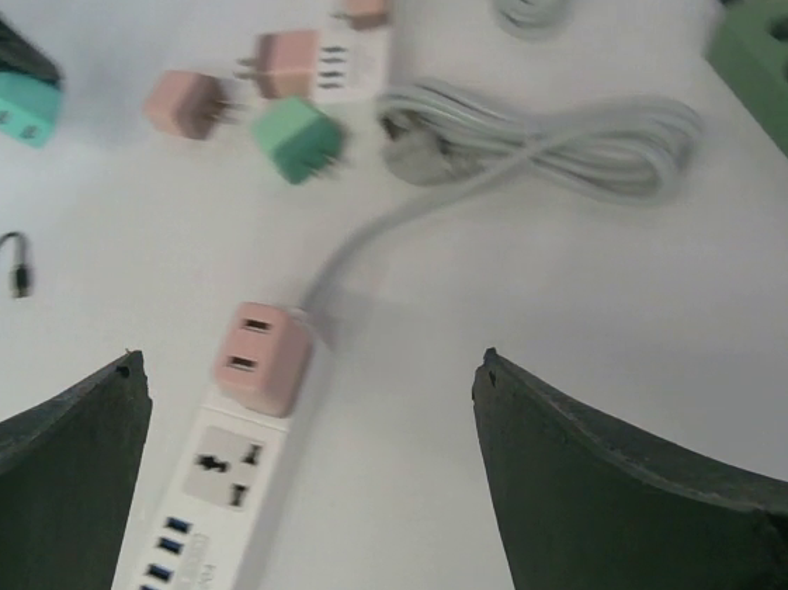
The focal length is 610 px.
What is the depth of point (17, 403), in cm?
37.0
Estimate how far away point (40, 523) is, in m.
0.09
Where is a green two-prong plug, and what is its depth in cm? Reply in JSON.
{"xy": [298, 134], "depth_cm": 37.3}
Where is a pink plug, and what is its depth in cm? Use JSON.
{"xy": [266, 347], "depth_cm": 26.0}
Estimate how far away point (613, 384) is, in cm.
29.2
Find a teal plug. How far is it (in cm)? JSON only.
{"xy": [21, 101], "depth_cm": 36.6}
